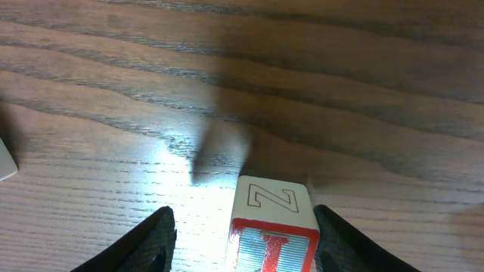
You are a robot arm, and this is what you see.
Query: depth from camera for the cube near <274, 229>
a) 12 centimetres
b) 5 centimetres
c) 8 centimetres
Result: c) 8 centimetres
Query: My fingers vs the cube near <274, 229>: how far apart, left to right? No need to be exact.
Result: Right by 1 centimetre.
